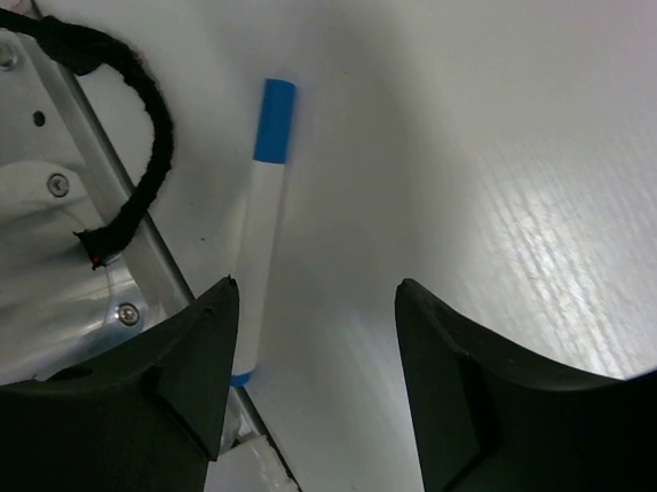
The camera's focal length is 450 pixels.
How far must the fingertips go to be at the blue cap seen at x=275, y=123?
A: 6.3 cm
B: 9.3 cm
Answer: A
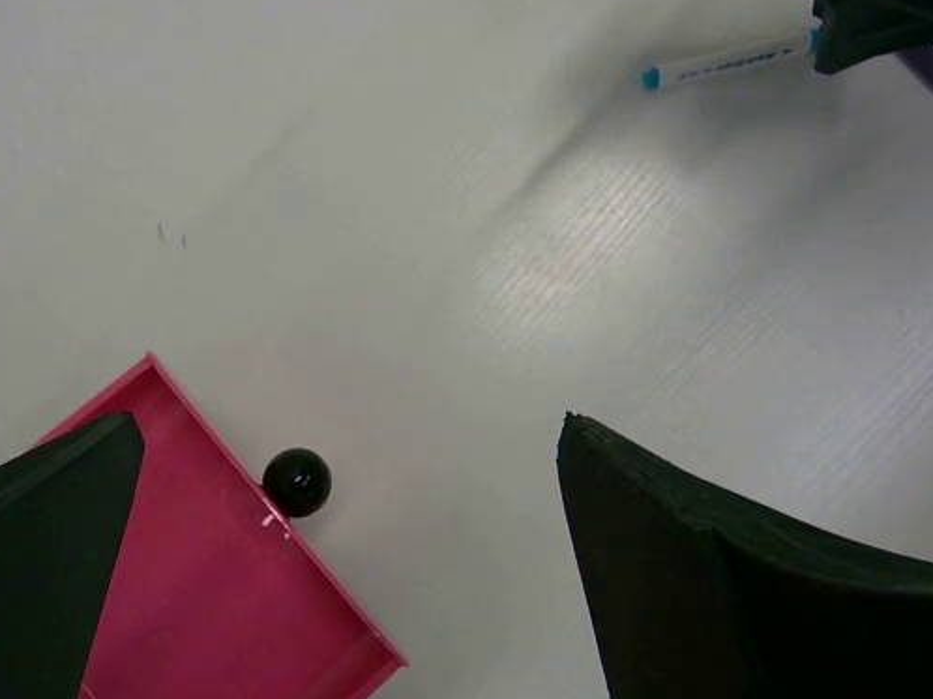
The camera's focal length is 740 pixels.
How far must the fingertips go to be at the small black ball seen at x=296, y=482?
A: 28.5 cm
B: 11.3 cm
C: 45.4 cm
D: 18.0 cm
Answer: D
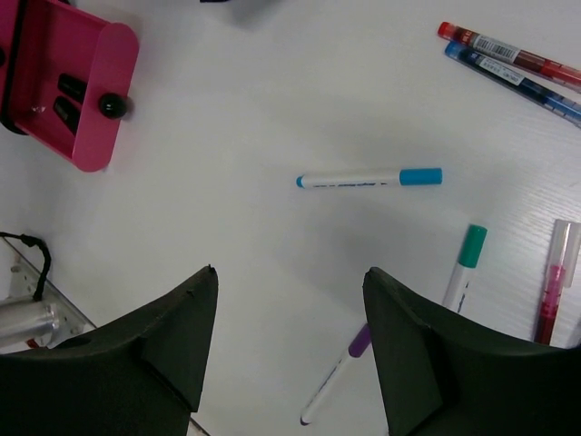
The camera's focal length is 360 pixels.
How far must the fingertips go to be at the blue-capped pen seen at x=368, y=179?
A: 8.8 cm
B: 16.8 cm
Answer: B
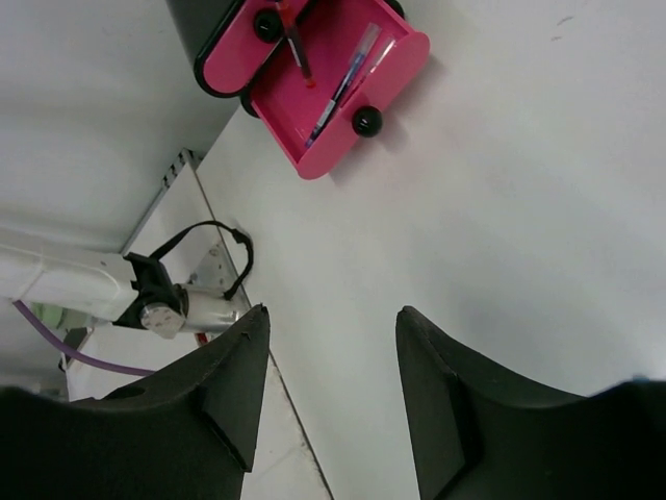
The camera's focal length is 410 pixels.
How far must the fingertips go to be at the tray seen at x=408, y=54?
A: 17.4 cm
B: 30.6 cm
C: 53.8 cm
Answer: B
